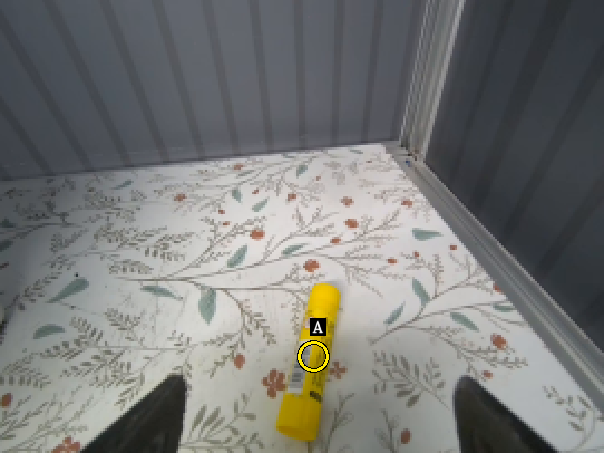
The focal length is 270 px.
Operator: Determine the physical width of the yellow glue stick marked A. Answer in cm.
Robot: 2.3 cm
